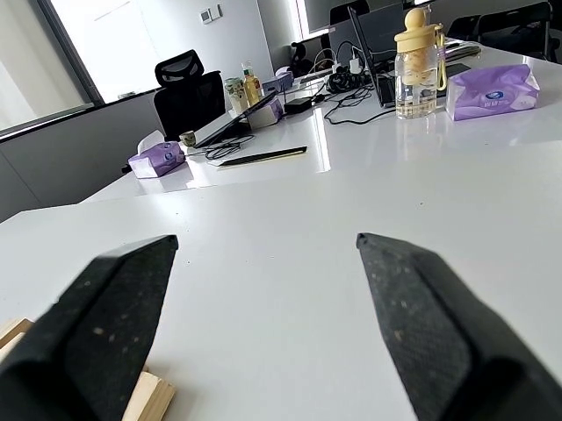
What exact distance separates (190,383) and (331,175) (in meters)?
0.35

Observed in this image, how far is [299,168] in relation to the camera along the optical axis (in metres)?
0.50

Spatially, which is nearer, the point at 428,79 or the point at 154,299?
the point at 154,299

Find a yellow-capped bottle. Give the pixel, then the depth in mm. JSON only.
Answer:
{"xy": [414, 61], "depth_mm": 508}

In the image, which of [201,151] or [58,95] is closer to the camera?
[201,151]

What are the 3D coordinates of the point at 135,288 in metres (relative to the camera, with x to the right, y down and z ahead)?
(-0.038, 0.018, 0.075)

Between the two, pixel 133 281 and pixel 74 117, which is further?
pixel 74 117

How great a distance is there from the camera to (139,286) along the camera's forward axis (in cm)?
7.7

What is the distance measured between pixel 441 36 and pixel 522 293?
0.50 m

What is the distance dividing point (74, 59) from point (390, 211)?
2.15 m

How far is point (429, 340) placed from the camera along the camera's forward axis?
0.06 m

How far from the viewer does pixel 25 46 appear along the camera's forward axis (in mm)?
1415

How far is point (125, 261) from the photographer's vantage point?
72mm

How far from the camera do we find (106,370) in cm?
6.2

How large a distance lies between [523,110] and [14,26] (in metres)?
2.21

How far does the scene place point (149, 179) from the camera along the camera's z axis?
2.401ft

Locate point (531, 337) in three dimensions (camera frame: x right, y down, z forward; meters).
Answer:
(0.161, 0.069, 0.163)

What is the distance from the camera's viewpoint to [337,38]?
123.4cm
